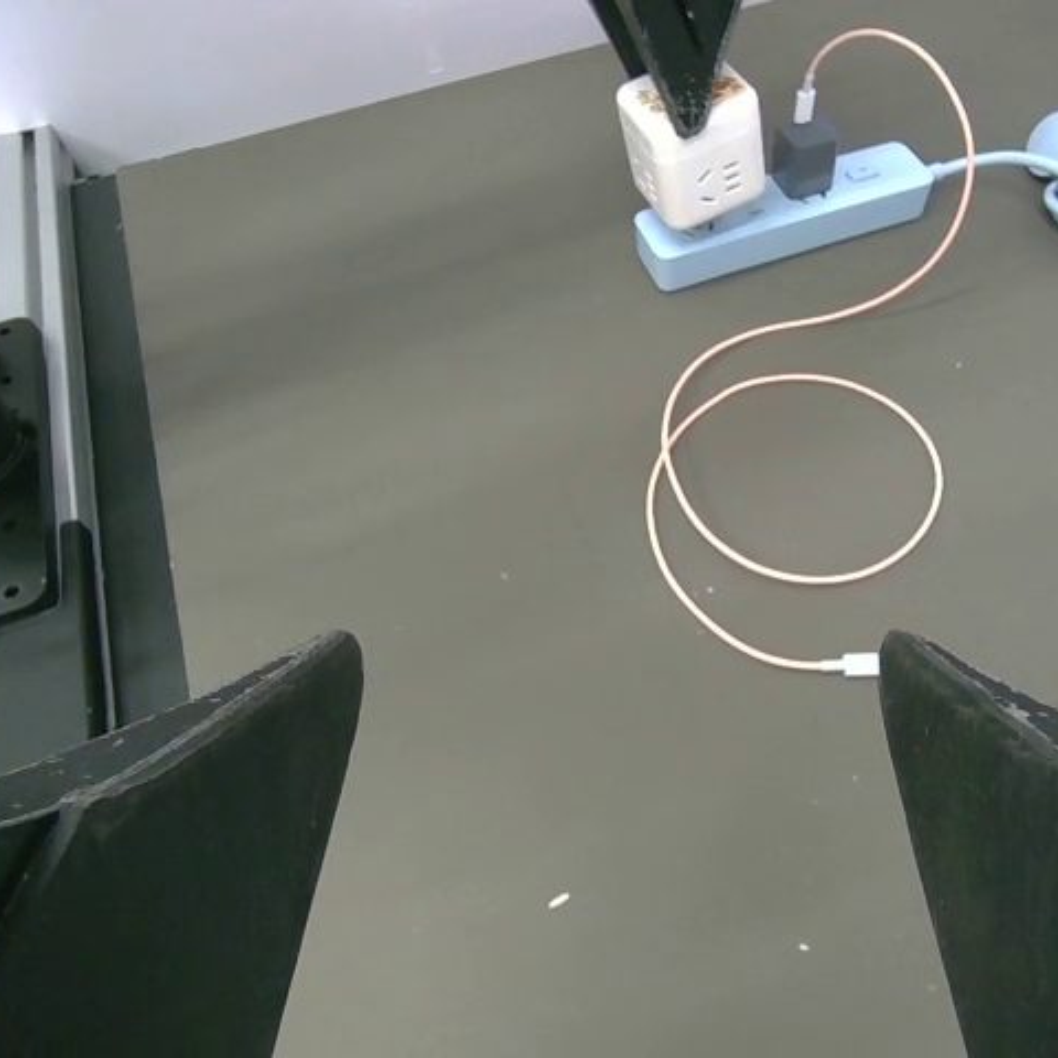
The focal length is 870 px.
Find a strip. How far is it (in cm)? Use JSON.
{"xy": [818, 210], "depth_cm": 48.1}
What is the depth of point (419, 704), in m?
0.36
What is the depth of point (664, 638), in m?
0.37
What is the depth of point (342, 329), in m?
0.48
